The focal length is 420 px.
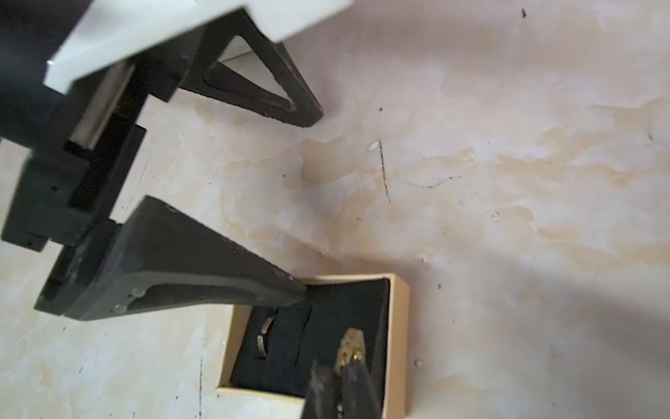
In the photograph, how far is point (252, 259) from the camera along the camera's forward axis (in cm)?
15.1

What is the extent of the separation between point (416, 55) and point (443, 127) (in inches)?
1.98

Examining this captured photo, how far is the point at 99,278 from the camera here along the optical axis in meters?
0.125

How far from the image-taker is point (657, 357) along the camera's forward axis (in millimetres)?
148

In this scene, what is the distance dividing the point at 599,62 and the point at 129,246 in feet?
0.680

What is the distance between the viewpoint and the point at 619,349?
0.153 metres

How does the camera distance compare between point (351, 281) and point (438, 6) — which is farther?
point (438, 6)

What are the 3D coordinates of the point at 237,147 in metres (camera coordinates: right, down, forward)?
(-0.064, -0.039, 0.271)

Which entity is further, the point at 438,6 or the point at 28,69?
the point at 438,6

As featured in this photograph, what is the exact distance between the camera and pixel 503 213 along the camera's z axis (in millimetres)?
185

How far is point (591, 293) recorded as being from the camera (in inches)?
6.37

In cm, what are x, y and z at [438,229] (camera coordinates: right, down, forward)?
(4.8, 0.7, 19.6)

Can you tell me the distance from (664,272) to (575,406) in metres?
0.056

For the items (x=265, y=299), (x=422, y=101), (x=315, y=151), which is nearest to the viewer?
(x=265, y=299)

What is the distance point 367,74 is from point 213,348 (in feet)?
0.545

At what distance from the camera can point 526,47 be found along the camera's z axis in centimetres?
20.5

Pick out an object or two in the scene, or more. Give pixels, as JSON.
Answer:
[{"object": "silvery ring", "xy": [265, 332]}, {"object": "small gold-coloured ring", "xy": [352, 346]}]

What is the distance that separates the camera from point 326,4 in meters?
0.099
